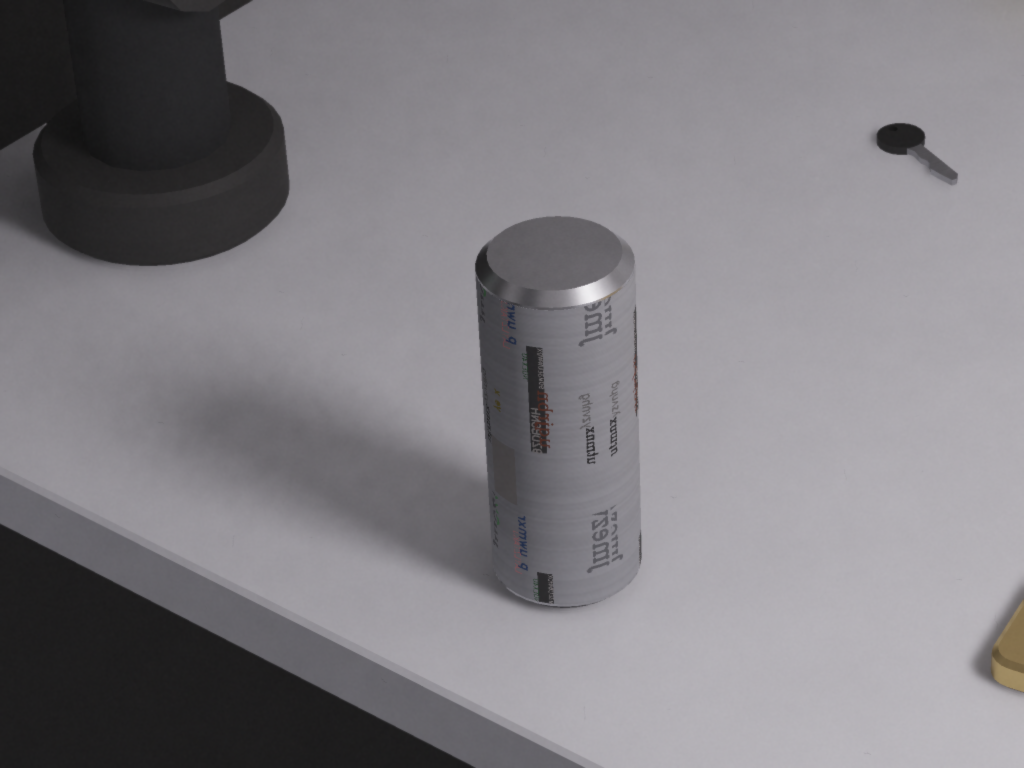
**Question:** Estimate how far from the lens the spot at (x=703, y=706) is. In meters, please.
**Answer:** 0.99 m

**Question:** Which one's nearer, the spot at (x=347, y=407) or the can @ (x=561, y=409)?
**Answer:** the can @ (x=561, y=409)

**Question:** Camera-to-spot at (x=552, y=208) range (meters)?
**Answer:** 1.25 m

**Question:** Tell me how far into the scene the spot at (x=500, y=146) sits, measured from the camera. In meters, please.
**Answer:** 1.29 m

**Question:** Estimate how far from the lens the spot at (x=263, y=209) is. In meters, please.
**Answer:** 1.23 m

